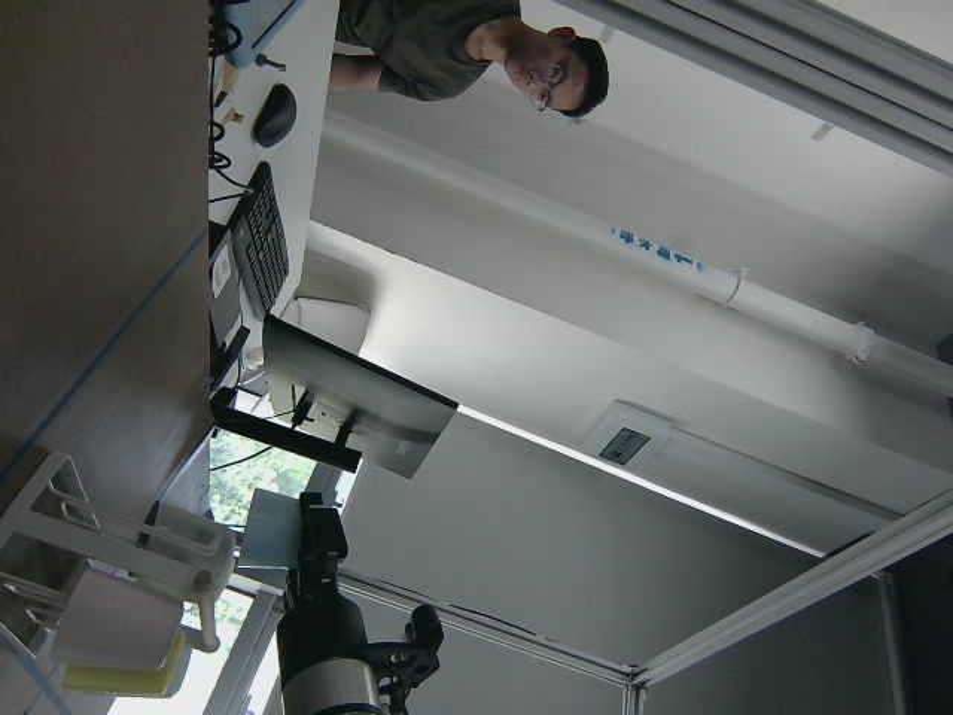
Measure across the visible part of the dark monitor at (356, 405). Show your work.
Actual size ≈ 31.0 cm
Edges: (265, 363), (434, 442)
Size in pixels = √((434 - 265)² + (442 - 363)²) = 187 px
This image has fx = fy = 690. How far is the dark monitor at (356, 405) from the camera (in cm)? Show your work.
Distance = focal length · actual size / size in pixels = 690 · 31.0 / 187 = 114.4 cm
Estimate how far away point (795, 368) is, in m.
2.605
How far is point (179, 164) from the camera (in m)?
0.632
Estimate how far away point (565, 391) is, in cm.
271.5
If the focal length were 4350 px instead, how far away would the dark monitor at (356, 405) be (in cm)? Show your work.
Distance = focal length · actual size / size in pixels = 4350 · 31.0 / 187 = 721.1 cm
